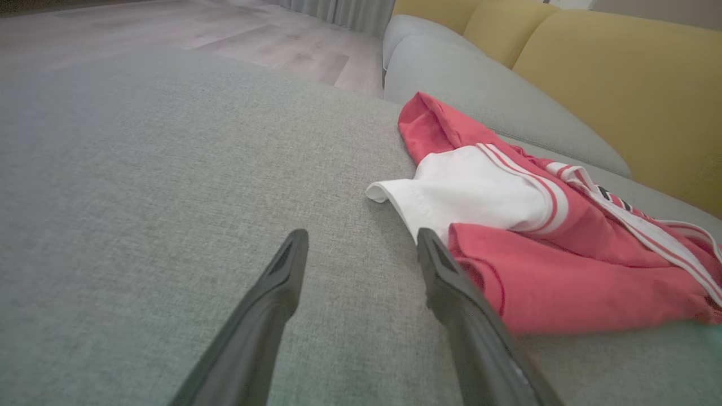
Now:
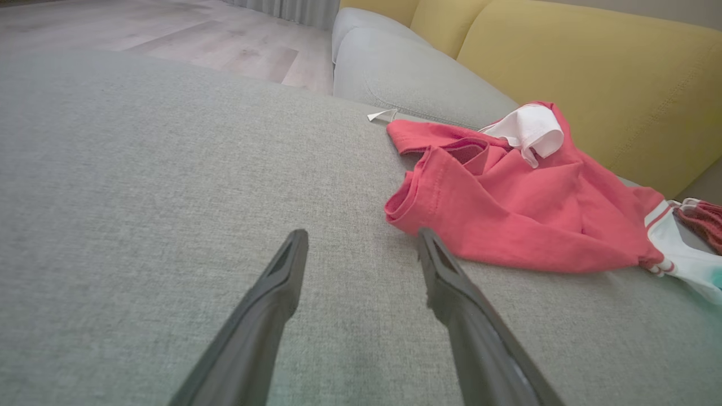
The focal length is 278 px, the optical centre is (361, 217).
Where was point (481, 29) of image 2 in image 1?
[542, 40]
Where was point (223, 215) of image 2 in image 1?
[323, 218]
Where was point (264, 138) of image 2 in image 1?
[350, 145]
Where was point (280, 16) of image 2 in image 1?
[333, 21]
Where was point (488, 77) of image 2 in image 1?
[547, 90]
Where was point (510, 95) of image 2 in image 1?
[571, 110]
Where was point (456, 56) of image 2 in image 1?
[511, 67]
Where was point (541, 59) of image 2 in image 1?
[609, 75]
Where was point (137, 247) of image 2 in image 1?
[252, 244]
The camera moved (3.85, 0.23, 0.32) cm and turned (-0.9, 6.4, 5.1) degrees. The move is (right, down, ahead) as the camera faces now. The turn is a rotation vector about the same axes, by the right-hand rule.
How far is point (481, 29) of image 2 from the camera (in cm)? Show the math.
In image 1: (542, 40)
Lens distortion: too large to triangulate
Estimated depth ~ 128.3 cm
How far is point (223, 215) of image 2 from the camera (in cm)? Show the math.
In image 1: (323, 218)
Lens distortion: small
Without the rotation = (323, 218) rotated by (0.9, -6.4, -5.1) degrees = (291, 218)
Parallax in x = 291 - 223 = 68 px
Pixels from centre = 291 - 361 = -70 px
Depth = (focal length * move right - pixels from centre * move ahead) / parallax = (278 * 3.85 - (-70) * 0.32) / 68 = (1070.3 - (-22.4)) / 68 = 1092.7 / 68 = 16.1 cm
